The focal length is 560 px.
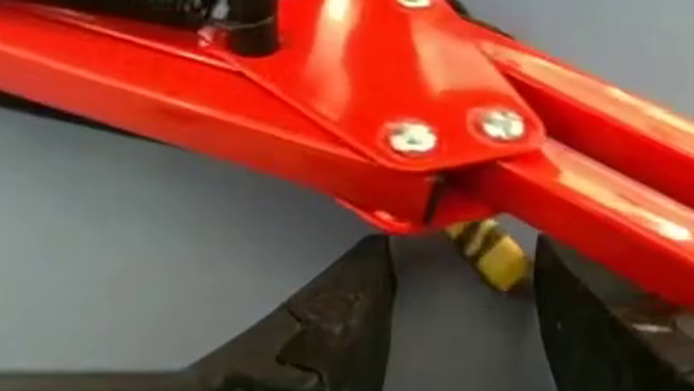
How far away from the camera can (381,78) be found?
0.09m

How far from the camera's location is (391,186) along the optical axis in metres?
0.08

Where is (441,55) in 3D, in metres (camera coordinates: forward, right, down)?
(0.091, 0.016, -0.023)

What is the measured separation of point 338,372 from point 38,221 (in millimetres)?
81

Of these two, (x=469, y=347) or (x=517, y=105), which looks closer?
(x=517, y=105)

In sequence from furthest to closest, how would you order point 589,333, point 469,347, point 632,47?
point 632,47 > point 469,347 > point 589,333

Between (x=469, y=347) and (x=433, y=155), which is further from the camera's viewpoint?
(x=469, y=347)

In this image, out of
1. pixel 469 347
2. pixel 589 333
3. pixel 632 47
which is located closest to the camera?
pixel 589 333

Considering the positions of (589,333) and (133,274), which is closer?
(589,333)

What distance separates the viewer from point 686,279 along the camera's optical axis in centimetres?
7.1

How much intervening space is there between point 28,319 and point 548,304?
0.310 feet

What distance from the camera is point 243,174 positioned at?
12.1 centimetres

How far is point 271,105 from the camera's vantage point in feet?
0.28

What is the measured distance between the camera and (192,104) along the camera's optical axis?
3.38 inches

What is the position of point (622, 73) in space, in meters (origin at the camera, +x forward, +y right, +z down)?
(0.130, 0.068, -0.030)

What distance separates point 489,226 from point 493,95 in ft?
0.11

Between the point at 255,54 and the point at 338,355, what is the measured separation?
50 millimetres

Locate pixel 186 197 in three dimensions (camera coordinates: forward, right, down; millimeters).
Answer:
(119, -32, 0)

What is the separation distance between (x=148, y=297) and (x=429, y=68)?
2.68 inches

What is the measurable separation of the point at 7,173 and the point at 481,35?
10.0 cm

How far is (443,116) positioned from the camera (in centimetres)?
8.2

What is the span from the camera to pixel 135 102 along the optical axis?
0.09 metres

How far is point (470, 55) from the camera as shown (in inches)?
3.62
